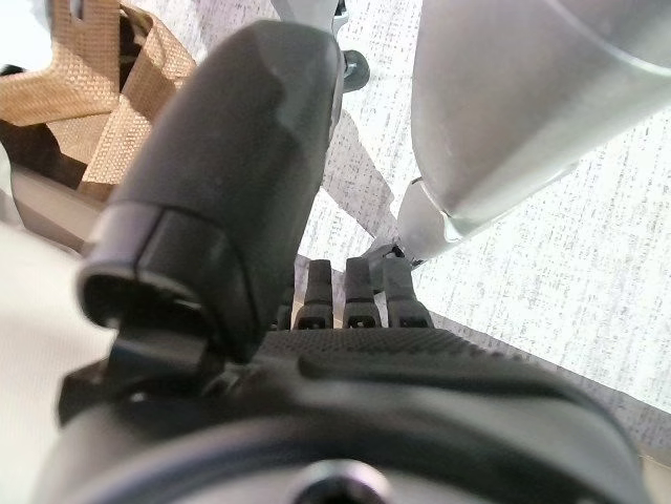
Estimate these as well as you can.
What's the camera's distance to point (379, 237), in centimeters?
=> 58.5
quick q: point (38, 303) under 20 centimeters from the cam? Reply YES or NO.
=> NO.
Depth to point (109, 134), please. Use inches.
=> 24.0
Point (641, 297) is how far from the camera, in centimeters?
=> 51.2
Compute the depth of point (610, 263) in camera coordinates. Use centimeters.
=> 52.0
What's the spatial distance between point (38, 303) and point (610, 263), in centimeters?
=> 81.7
